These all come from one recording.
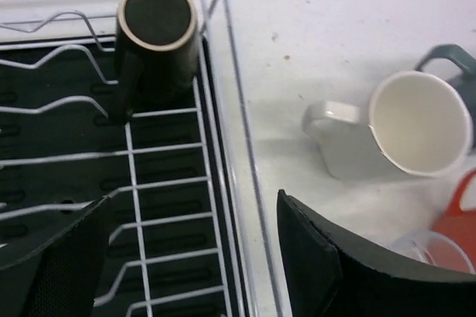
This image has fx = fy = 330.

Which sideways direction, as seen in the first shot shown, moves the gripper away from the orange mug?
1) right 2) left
2) left
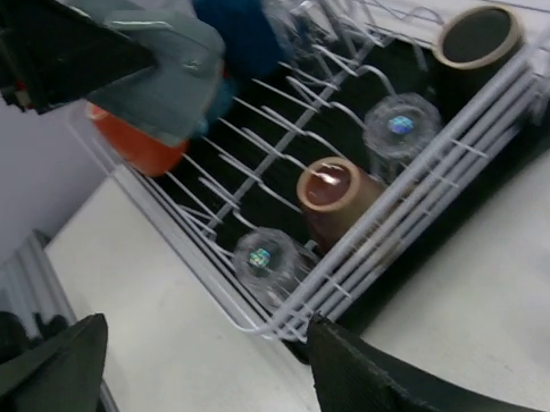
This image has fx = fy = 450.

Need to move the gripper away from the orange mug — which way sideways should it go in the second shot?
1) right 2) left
1) right
